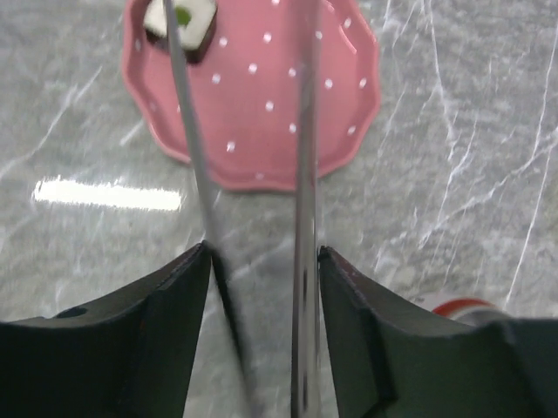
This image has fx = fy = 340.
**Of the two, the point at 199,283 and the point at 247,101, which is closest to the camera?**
The point at 199,283.

